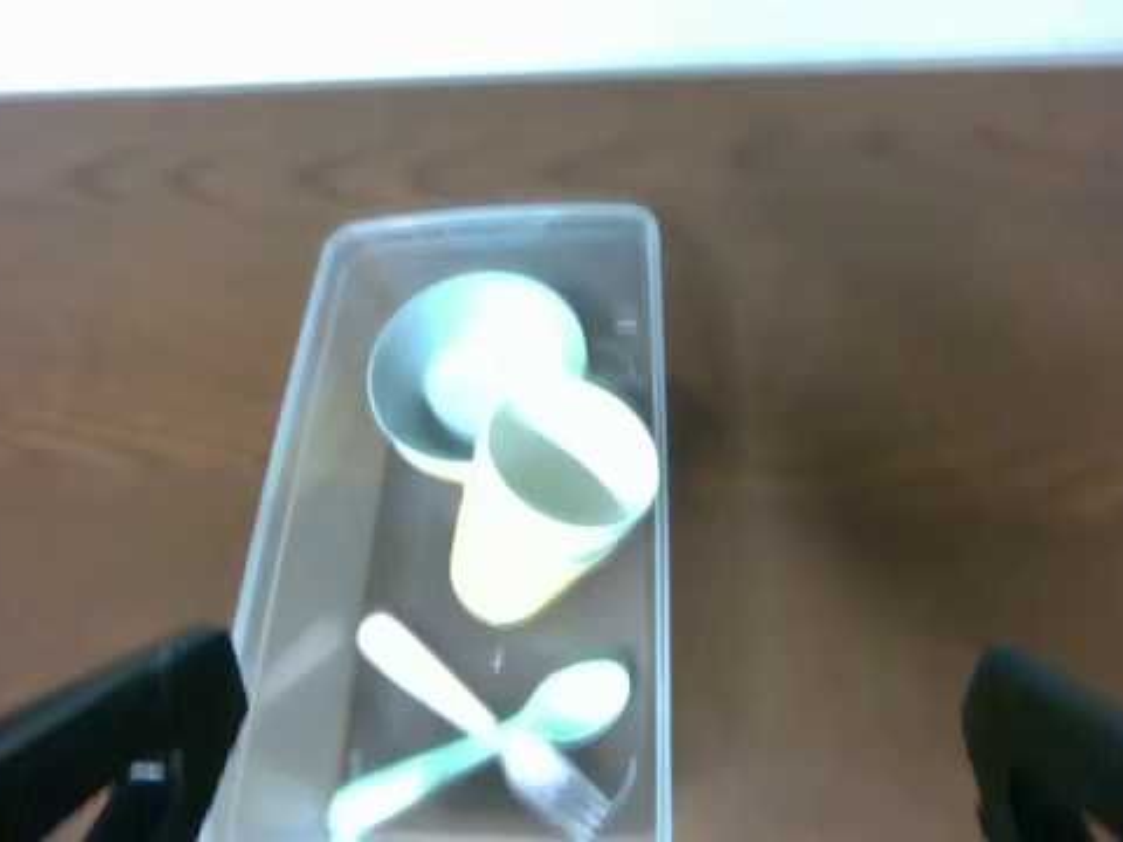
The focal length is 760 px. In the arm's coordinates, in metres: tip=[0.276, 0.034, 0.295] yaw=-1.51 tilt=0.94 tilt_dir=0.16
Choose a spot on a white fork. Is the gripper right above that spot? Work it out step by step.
White fork: at (555, 791)
Going straight down, the gripper lands at: (683, 802)
Error right in the image ≈ -0.062 m
Error up in the image ≈ 0.005 m
Image right, in the arm's axes = (cos(yaw), sin(yaw)) = (cos(-1.51), sin(-1.51)) = (0.061, -0.998)
Image up, in the arm's axes = (-sin(yaw), cos(yaw)) = (0.998, 0.061)
Move = error right × image right + error up × image up = -0.062 × (0.061, -0.998) + 0.005 × (0.998, 0.061) = (0.001, 0.062) m
Goal = tip + move = (0.276, 0.034) + (0.001, 0.062) = (0.277, 0.096) m
Length of the move = √(0.001² + 0.062²) = 0.062 m
Lined up (within 0.02 m)? 0.062 ≥ 0.02, so no
